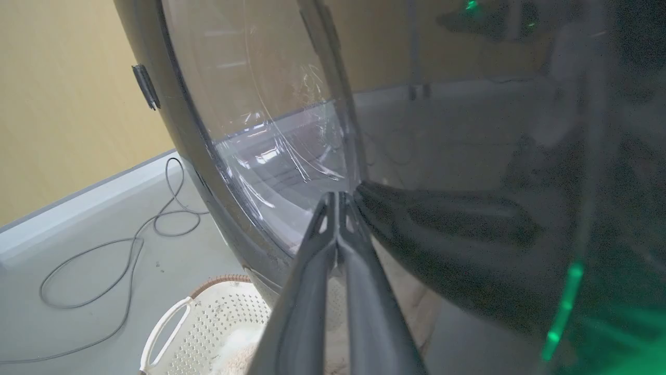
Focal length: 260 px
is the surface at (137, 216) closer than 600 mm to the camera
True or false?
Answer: False
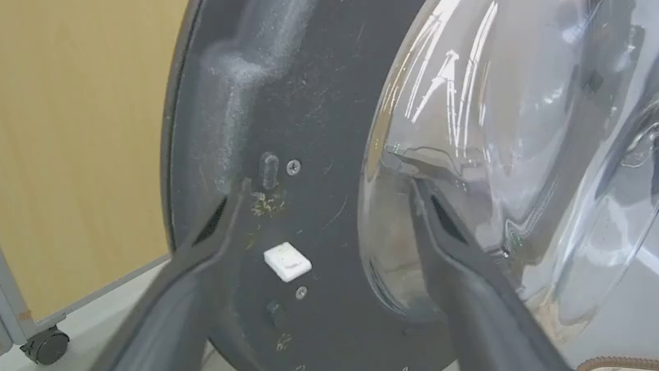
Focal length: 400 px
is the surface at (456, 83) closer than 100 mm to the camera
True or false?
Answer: False
